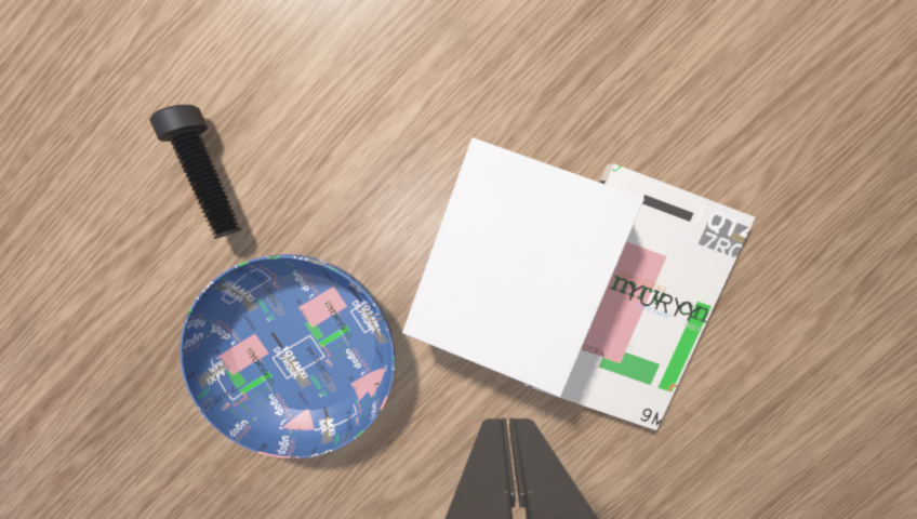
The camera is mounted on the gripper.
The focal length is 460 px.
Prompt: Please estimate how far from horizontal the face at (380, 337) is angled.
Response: roughly 42 deg

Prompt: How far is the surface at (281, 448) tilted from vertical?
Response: roughly 7 deg

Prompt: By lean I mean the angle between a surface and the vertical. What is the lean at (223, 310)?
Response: roughly 45 deg

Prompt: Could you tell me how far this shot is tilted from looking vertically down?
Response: roughly 9 deg

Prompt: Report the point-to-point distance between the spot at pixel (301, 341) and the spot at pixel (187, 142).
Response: roughly 12cm

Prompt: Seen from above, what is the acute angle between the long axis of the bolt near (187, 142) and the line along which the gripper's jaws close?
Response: roughly 71 deg

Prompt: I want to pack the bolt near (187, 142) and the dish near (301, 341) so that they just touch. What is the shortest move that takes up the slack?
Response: roughly 2cm

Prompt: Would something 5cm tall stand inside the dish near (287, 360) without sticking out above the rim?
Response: nope

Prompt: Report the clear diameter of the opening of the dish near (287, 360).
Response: roughly 11cm

